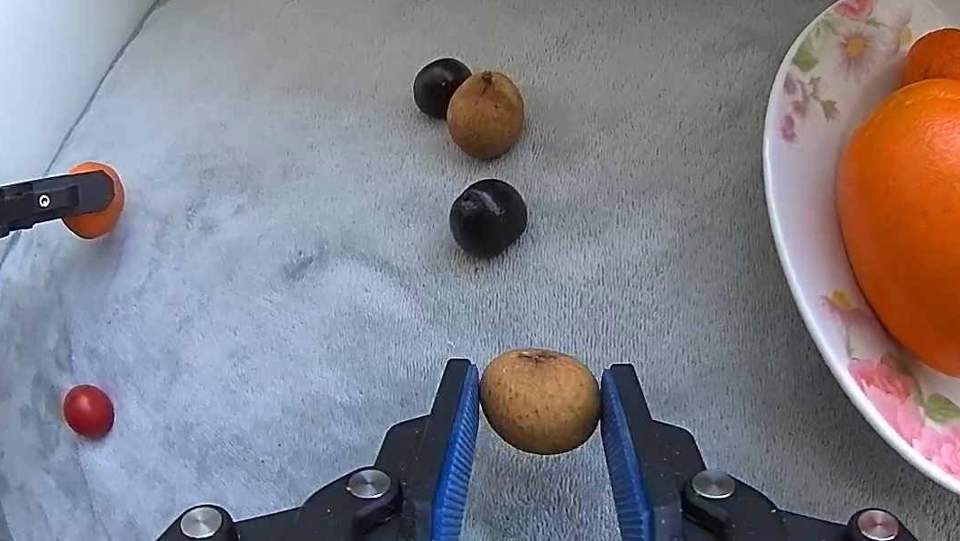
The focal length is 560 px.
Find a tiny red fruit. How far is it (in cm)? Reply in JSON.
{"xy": [86, 403], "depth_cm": 17.7}
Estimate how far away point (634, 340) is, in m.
0.157
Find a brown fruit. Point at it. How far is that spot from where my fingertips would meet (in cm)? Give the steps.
Where the fingertips would meet: at (536, 390), depth ≈ 12.9 cm
Brown fruit: at (537, 395), depth ≈ 10.9 cm
Ahead = object depth - fingertip depth = 10.9 - 12.9 = -2.0 cm
Right of the fingertips ≈ 0.0 cm
Down from the fingertips ≈ -0.5 cm
Total distance = sqrt(ahead^2 + right^2 + down^2) = sqrt((-2.0)^2 + 0.0^2 + (-0.5)^2) = 2.1 cm
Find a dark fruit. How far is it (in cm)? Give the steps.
Location: (486, 216)
Edge pixels: (459, 246), (515, 189)
Size in the image = sqrt((515 - 459)^2 + (246 - 189)^2) = 80 px
Real size ≈ 2.4 cm
Distance = focal length * real size / size in the image = 560 * 2.4 / 80 = 16.8 cm
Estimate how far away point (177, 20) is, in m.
0.315
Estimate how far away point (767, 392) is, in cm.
14.1
